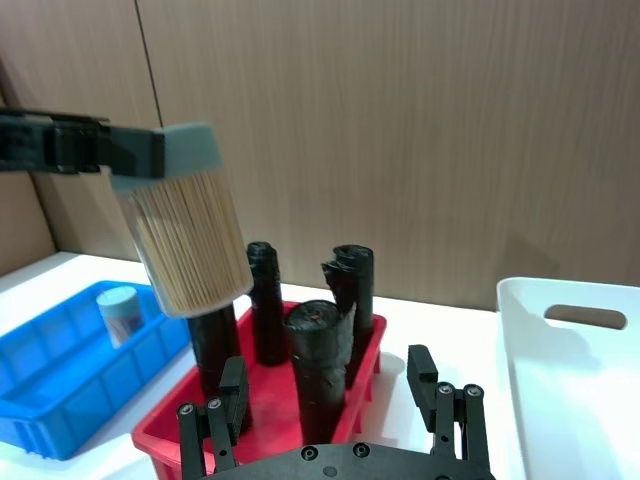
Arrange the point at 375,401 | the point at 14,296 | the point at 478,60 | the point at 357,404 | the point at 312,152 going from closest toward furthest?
the point at 357,404 < the point at 375,401 < the point at 478,60 < the point at 312,152 < the point at 14,296

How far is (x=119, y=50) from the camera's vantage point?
665 mm

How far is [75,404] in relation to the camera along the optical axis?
0.392 meters

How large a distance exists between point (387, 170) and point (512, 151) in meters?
0.165

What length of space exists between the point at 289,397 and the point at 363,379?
11.7 cm

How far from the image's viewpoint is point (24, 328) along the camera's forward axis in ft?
1.647

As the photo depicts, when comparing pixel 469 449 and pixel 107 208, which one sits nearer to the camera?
pixel 469 449

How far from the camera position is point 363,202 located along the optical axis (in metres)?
0.607

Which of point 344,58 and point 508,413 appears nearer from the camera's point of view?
point 508,413

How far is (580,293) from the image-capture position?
0.429 meters

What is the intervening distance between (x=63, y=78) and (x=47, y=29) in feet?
0.267

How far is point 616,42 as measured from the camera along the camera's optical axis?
0.424 meters

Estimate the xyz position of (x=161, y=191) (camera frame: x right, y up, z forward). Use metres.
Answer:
(-0.065, 0.020, 0.162)

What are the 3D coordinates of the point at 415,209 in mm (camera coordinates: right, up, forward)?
(143, 46, 581)

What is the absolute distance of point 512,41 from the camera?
0.458 m

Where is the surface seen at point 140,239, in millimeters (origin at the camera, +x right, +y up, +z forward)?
(-78, 0, 173)

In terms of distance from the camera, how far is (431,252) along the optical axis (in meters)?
0.597

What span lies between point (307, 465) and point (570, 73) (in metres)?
0.518

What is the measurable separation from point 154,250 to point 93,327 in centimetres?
51.9

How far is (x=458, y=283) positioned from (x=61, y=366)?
0.579 m

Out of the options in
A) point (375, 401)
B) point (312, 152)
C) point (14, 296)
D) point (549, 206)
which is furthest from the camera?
point (14, 296)

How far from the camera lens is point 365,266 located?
0.414m
